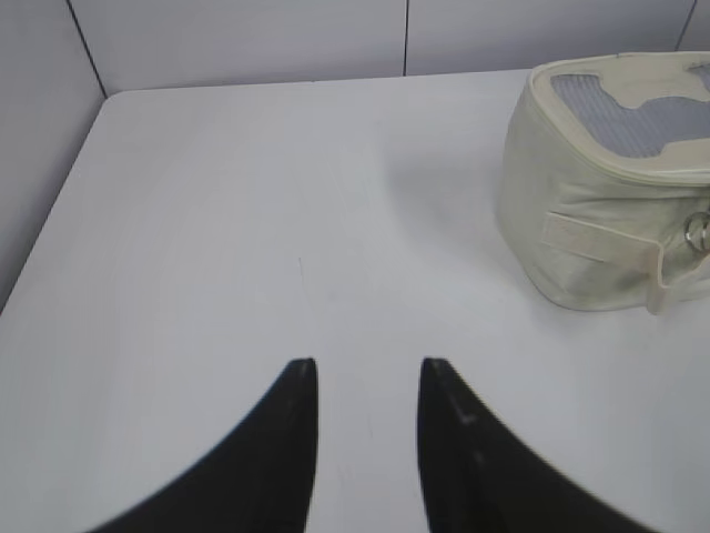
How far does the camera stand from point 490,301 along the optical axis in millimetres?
457

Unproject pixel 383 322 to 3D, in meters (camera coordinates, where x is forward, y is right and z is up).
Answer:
(0.445, 0.023, -0.061)

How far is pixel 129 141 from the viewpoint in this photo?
634mm

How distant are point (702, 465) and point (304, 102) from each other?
540 mm

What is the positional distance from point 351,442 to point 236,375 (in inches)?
4.02

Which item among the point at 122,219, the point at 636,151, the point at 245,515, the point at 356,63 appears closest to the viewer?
the point at 245,515

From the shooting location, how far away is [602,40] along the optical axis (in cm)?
75.9

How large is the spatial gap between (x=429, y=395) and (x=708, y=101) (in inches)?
15.88

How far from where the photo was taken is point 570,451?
36.8cm

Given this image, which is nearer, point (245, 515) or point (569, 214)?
point (245, 515)

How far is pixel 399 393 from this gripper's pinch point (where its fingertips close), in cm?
29.2

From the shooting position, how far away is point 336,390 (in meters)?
0.405

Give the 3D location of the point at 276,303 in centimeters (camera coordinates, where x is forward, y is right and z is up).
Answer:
(46.2, -6.6, -4.7)

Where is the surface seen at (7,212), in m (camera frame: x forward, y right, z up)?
(0.521, -0.329, 0.034)

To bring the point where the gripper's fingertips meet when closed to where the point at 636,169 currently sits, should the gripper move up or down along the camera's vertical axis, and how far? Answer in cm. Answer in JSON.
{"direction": "up", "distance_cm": 8.1}

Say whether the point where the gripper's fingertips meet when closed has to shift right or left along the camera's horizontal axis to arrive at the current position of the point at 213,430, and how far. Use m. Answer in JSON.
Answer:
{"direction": "left", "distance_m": 0.102}

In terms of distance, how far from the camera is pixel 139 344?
0.438m

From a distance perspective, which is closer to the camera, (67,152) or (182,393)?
(182,393)

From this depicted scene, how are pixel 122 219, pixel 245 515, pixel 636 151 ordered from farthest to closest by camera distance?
pixel 122 219, pixel 636 151, pixel 245 515

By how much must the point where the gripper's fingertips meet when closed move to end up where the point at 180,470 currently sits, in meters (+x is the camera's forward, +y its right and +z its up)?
(0.247, -0.119, -0.116)

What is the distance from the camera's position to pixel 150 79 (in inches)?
28.36

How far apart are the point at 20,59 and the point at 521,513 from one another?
2.114 ft

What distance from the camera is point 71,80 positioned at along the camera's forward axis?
2.138 ft

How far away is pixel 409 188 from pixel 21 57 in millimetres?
415

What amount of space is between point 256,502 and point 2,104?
22.90 inches

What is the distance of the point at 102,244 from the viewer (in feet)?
1.698
